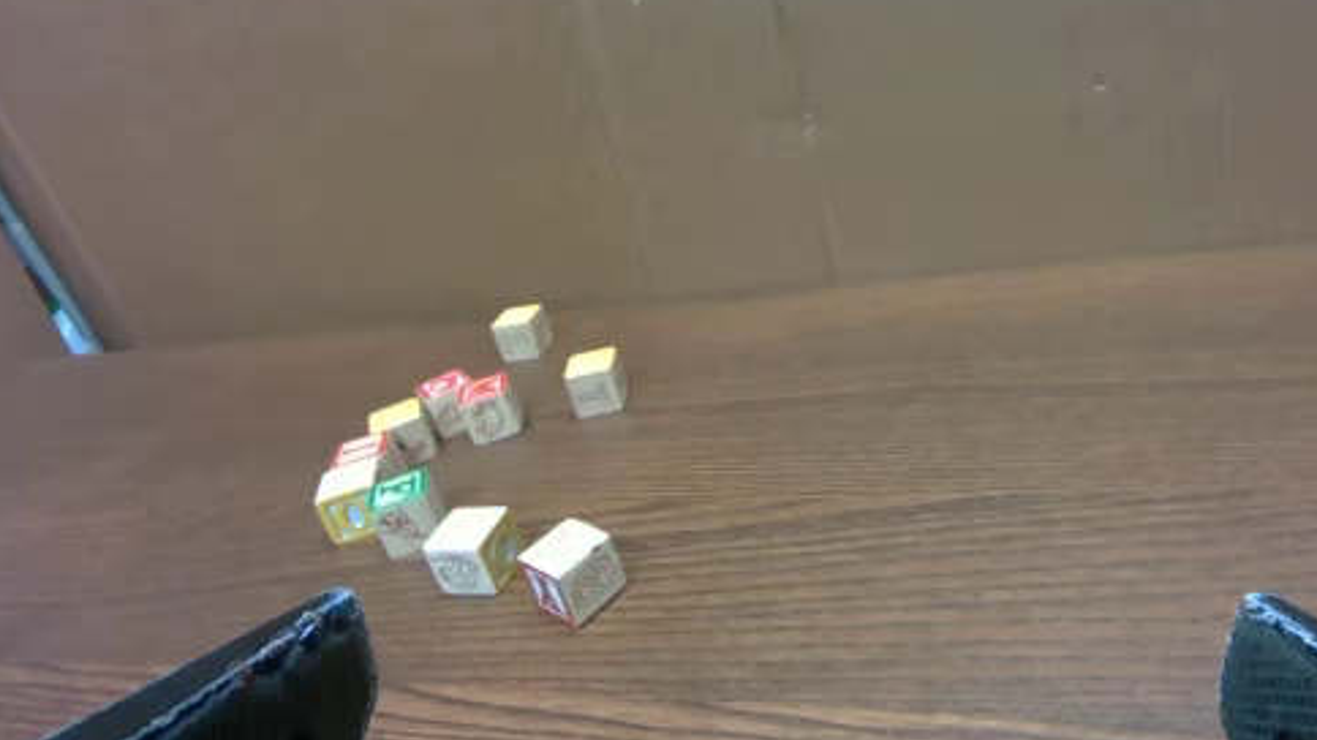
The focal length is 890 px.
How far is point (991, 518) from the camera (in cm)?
38.7
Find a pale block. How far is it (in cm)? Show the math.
Position in the image: (469, 548)
Endpoints: (472, 507), (472, 594)
Span in the image = 594 - 507 = 87 px
Physical span ~ 4.0 cm
Distance = focal length * physical span / span in the image = 890 * 4.0 / 87 = 40.9 cm
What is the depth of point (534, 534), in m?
0.449
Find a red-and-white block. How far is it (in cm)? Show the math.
Position in the image: (488, 398)
Endpoints: (481, 378), (501, 440)
Span in the image = sqrt((501 - 481)**2 + (440 - 378)**2) = 65 px
Physical span ~ 4.0 cm
Distance = focal length * physical span / span in the image = 890 * 4.0 / 65 = 54.8 cm
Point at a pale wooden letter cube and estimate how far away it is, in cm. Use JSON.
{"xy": [518, 330], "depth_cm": 63.4}
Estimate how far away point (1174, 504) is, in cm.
37.1
